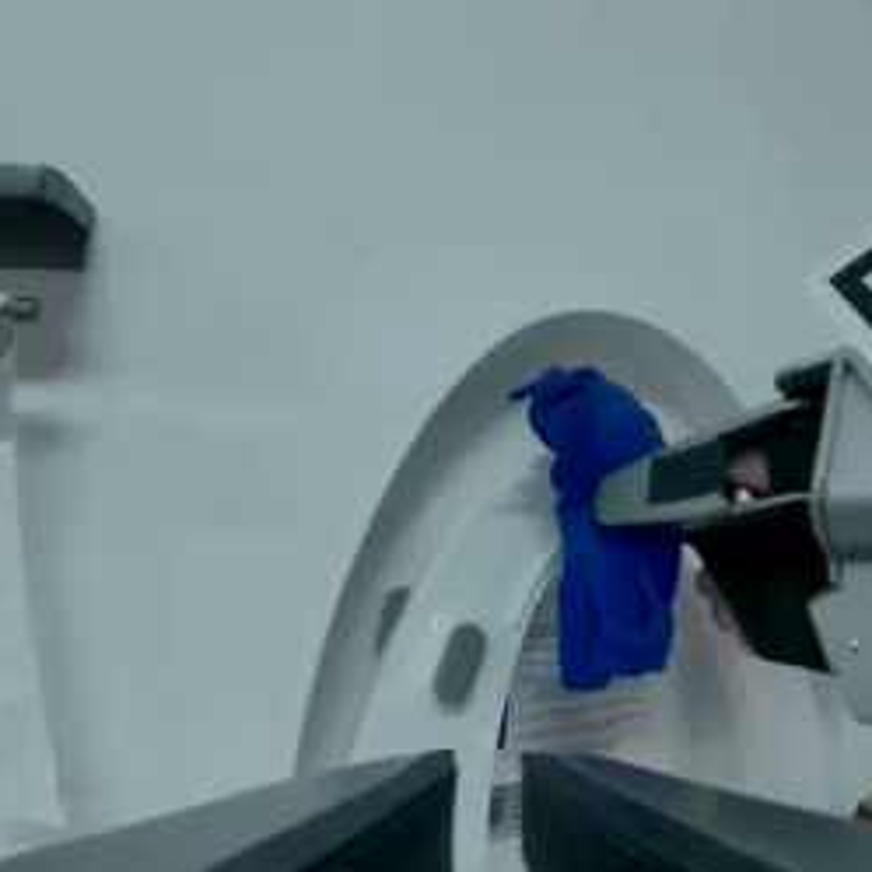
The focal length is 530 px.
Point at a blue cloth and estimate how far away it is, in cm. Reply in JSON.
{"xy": [621, 576], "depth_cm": 22.0}
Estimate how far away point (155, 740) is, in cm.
39.6
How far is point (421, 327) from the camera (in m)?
0.417
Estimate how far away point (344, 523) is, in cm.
42.4
